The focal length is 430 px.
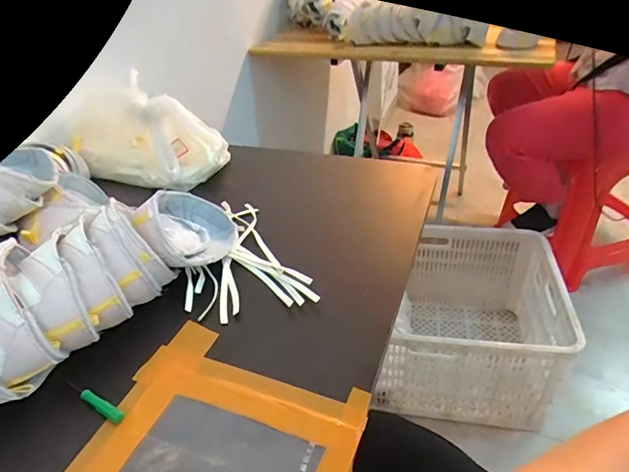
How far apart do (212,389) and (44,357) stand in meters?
0.146

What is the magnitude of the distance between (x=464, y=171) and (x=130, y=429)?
184.1 centimetres

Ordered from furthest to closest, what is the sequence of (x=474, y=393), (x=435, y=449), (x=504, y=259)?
(x=504, y=259)
(x=474, y=393)
(x=435, y=449)

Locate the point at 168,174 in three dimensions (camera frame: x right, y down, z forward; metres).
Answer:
(-0.218, -0.092, 0.649)

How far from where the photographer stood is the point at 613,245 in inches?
58.70

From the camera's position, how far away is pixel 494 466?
3.730 ft

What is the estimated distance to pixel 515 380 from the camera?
3.408 ft

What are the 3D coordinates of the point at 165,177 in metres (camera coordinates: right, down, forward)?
(-0.224, -0.087, 0.650)

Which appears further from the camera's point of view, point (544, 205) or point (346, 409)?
point (544, 205)

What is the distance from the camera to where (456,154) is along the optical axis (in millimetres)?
1789

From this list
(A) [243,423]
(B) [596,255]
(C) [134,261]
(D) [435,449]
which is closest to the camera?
(A) [243,423]

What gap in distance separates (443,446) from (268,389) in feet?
1.035

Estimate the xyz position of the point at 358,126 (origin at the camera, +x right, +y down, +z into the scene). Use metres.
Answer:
(0.191, -0.477, 1.883)

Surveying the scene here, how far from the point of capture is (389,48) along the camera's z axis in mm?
1324

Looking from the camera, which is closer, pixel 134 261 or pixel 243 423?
pixel 243 423

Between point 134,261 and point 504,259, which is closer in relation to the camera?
point 134,261

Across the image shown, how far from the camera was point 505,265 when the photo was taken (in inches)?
52.91

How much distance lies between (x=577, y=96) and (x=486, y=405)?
81.3 centimetres

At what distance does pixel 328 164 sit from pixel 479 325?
0.871m

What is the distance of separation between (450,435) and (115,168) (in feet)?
3.398

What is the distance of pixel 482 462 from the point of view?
1142mm

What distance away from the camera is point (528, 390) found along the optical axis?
1.047 meters

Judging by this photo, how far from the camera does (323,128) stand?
81.53 inches
